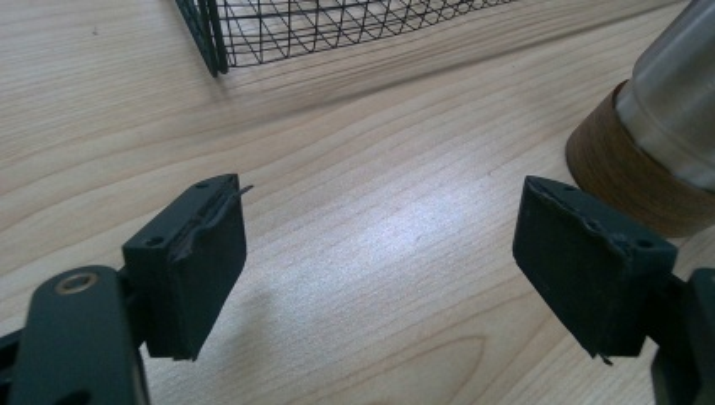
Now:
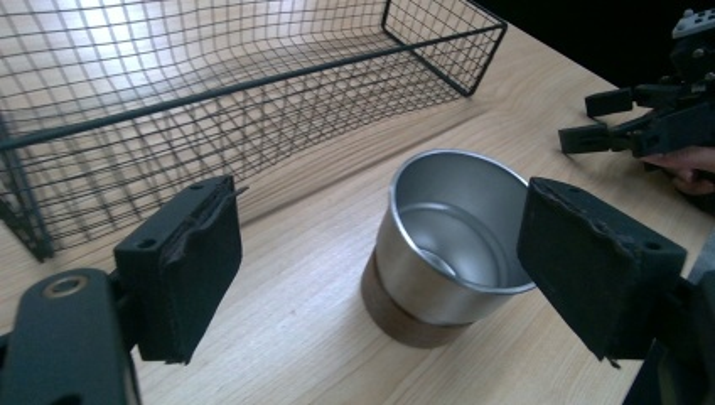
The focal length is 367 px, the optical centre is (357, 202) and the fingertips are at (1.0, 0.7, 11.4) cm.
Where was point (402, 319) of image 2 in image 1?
[648, 173]
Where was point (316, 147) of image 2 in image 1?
[489, 12]
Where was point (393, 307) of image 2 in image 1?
[636, 153]
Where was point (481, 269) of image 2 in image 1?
out of view
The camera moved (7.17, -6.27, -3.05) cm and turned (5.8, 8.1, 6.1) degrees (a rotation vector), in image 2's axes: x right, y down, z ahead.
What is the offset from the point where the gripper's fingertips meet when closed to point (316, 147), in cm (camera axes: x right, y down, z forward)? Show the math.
Match in image 1: (489, 12)
Lens distortion: small
Corrected for the turn = (489, 12) rotated by (-5.8, -8.1, -6.1) degrees = (411, 53)
Parallax in x = 411 - 316 = 95 px
Pixels from centre = 411 - 357 = 54 px
Depth = (focal length · move right - pixels from centre · move ahead) / parallax = (367 · 7.17 - 54 · (-3.05)) / 95 = (2631.39 - (-164.7)) / 95 = 2796.09 / 95 = 29.4 cm
Right of the camera = (x - centre x) · depth / focal length = (316 - 357) · 29.4 / 367 = -3.3 cm
Down from the camera = (y - centre y) · depth / focal length = (147 - 202) · 29.4 / 367 = -4.4 cm
From the fingertips = (right, down, depth) - fingertips = (-3.3, -4.4, 29.4) - (1.0, 0.7, 11.4) = (-4.3, -5.1, 18.0) cm
Between the fingers? no
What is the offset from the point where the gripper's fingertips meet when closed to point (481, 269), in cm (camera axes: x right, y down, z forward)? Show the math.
Match in image 1: out of view, so can't triangulate
Estimated depth ≈ 21.6 cm
Right of the camera = (x - centre x) · depth / focal length = (481 - 357) · 21.6 / 367 = 7.3 cm
Down from the camera = (y - centre y) · depth / focal length = (269 - 202) · 21.6 / 367 = 3.9 cm
From the fingertips = (right, down, depth) - fingertips = (7.3, 3.9, 21.6) - (1.0, 0.7, 11.4) = (6.3, 3.2, 10.2) cm
Between the fingers? no
